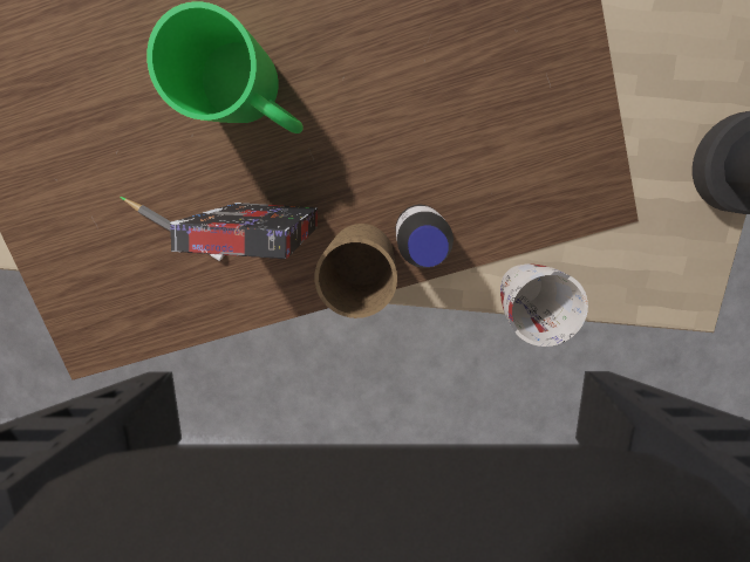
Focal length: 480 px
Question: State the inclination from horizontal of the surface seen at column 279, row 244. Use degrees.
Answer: 2 degrees.

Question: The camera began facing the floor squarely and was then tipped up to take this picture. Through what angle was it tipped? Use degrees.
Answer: 14 degrees.

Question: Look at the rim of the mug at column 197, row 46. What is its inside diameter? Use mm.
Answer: 71 millimeters.

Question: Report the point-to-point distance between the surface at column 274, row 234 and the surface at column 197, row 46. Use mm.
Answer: 198 millimeters.

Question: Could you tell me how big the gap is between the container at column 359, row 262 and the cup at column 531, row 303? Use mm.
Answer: 95 millimeters.

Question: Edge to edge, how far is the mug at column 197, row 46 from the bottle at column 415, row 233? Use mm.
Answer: 111 millimeters.

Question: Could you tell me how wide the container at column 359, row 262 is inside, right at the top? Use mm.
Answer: 58 millimeters.

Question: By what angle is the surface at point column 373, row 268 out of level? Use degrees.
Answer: 0 degrees.

